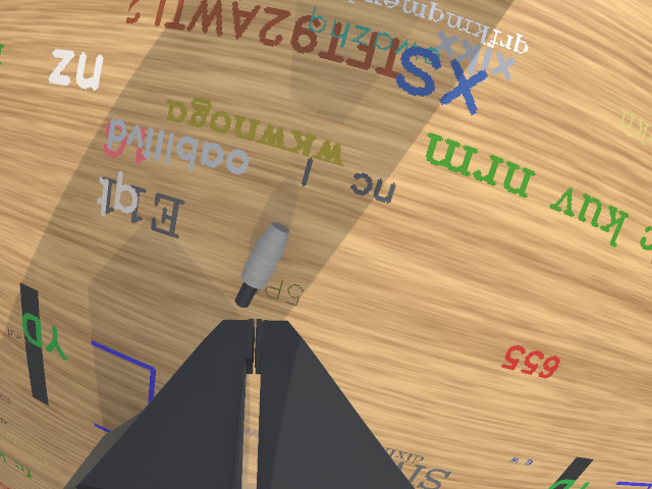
Can you tell how much farther the camera is from the spot at pixel (140, 381) than from the plug at pixel (262, 262) in cm? Answer: 3.7 centimeters
At what distance from the camera does the spot at pixel (512, 4) appear in cm? Answer: 10.8 centimeters
From this vantage point, how far off is the spot at pixel (166, 338) in cm? Answer: 16.1 centimeters
Quick one: depth of the spot at pixel (422, 69) in cm? Answer: 11.9 centimeters
Is distance camera to the spot at pixel (332, 334) smaller than 30 centimeters? Yes or no? Answer: yes
Report the depth value at the spot at pixel (493, 456). I need it in cm. Answer: 16.5 centimeters
